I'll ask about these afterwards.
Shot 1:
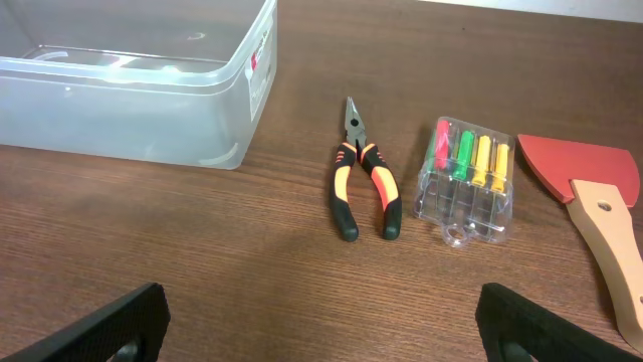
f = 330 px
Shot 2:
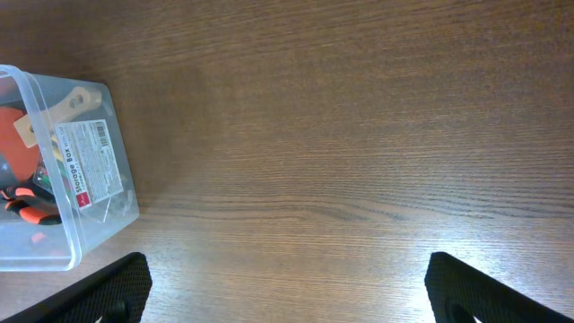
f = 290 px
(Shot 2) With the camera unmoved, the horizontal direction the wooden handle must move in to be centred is right.
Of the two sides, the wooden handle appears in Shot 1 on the right.
